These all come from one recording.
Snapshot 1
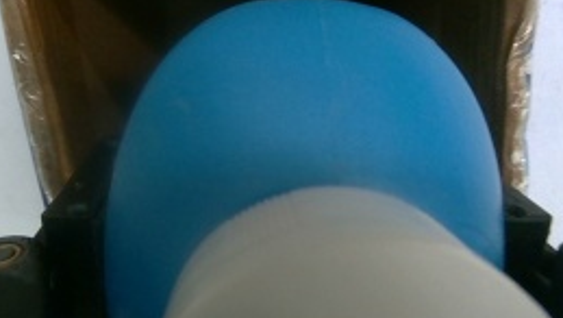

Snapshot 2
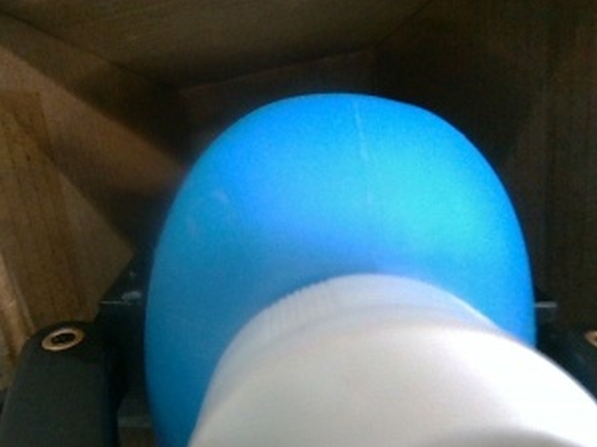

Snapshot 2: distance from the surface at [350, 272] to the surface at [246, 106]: 16.1 cm.
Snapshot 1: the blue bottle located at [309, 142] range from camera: 7.9 cm.
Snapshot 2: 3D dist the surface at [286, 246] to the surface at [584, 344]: 5.7 cm.
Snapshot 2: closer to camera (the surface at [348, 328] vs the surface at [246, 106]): The surface at [348, 328].
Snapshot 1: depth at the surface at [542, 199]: 28.4 cm.
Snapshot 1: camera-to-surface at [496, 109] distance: 9.6 cm.
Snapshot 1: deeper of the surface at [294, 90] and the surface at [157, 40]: The surface at [157, 40].
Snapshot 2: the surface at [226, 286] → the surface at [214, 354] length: 1.3 cm.
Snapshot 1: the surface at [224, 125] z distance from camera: 8.0 cm.
